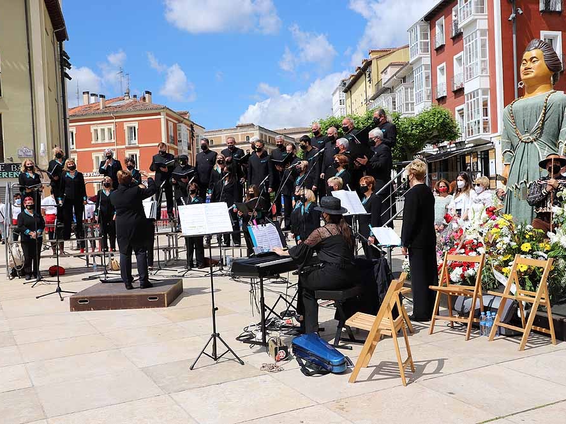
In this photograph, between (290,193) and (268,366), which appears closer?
(268,366)

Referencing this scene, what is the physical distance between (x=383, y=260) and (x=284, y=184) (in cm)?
689

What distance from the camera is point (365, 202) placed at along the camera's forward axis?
32.0 ft

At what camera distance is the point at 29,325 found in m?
7.75

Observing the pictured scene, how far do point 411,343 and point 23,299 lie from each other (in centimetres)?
700

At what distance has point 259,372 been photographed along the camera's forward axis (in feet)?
17.2

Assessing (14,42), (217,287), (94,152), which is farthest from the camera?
(94,152)

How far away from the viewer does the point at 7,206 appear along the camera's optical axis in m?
12.1

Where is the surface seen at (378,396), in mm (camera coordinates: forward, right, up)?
(4461, 756, -1456)

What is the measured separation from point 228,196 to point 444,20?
105 ft

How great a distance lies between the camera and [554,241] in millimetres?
5992

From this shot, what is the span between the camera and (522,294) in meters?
6.23

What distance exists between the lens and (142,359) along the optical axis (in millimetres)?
5825

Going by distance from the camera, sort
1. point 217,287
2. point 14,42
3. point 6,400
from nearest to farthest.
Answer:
point 6,400
point 217,287
point 14,42

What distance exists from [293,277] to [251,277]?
520 cm

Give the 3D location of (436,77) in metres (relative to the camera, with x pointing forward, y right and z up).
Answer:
(41.85, 11.37, 9.99)

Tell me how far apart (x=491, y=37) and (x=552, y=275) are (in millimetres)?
30538

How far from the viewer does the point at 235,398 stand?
4565mm

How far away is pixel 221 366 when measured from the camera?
5460 millimetres

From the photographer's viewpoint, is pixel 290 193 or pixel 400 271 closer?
pixel 400 271

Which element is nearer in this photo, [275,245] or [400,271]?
[275,245]

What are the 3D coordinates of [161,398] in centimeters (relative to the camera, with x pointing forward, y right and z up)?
(462, -99, -152)

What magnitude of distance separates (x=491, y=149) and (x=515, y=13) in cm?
799
